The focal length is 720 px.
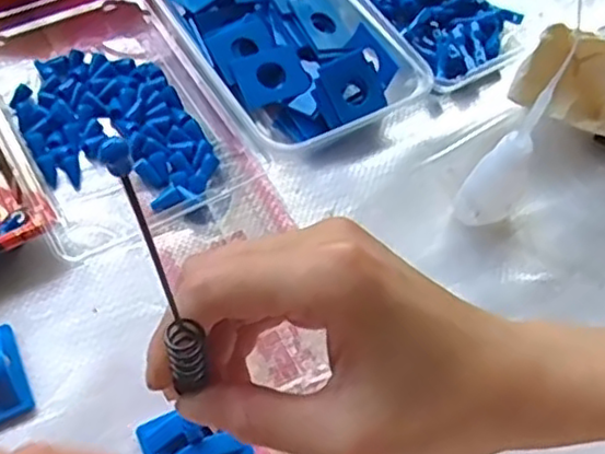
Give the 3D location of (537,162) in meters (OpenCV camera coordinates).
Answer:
(0.131, -0.037, 0.411)

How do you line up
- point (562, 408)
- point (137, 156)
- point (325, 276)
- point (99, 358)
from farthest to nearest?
point (137, 156), point (99, 358), point (562, 408), point (325, 276)

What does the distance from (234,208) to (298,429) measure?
18.1 centimetres

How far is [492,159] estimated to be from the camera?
1.184 ft

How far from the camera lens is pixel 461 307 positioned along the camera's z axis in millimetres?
247

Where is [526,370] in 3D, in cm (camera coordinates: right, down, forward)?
(7.3, 4.6, 24.2)

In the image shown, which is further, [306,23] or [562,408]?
[306,23]

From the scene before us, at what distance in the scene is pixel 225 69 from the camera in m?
0.412

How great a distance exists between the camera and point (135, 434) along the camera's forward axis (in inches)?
12.60

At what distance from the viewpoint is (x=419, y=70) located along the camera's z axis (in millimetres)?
414

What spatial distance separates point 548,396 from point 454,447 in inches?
1.40

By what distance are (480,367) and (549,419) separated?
0.033 m

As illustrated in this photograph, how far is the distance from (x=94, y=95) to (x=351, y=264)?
25.7 cm

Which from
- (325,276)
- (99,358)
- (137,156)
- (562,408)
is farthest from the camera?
(137,156)

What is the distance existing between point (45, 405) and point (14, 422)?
1.5 cm

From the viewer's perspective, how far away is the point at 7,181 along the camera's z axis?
38.7cm

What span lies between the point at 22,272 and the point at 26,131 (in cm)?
8.9

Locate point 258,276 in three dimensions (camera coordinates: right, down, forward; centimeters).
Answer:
(-1.4, 1.5, 22.3)

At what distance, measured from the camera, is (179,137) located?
0.407 metres

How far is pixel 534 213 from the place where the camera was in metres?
0.404

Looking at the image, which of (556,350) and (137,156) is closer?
(556,350)

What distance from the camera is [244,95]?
0.410 m
